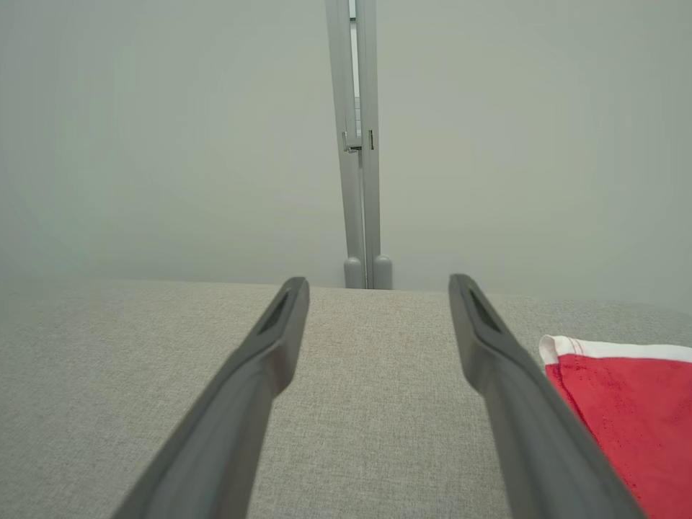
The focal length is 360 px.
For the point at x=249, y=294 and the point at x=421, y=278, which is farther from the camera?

point at x=421, y=278

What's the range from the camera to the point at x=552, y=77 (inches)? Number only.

21.4

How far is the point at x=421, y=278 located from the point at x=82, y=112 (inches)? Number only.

29.0

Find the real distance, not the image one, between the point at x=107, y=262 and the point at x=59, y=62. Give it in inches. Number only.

16.3

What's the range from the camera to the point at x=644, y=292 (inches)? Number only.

26.7

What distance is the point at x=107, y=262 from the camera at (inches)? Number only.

33.1

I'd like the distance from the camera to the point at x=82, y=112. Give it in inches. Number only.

26.9

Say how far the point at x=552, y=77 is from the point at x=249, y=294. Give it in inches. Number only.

22.4

